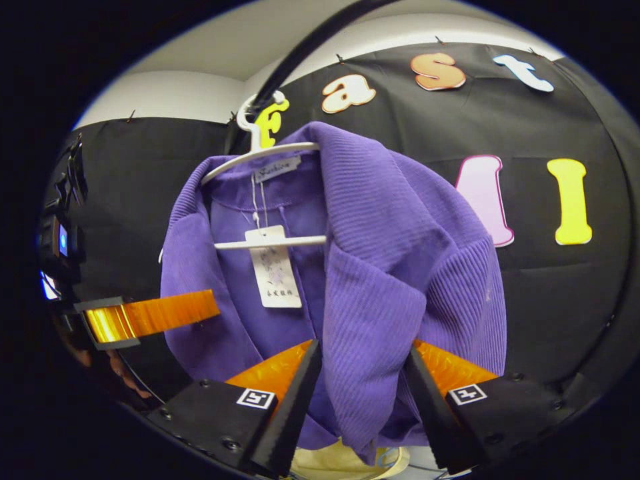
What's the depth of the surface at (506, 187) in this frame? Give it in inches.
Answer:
14.4in.
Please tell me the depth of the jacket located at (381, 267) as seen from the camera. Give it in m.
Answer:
0.105m.
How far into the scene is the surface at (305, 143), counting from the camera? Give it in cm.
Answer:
16.2cm.
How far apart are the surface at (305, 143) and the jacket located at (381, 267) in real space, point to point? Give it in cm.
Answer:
13.0cm.
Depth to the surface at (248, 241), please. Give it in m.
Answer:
0.202m.
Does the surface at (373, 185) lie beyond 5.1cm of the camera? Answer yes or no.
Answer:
Yes.
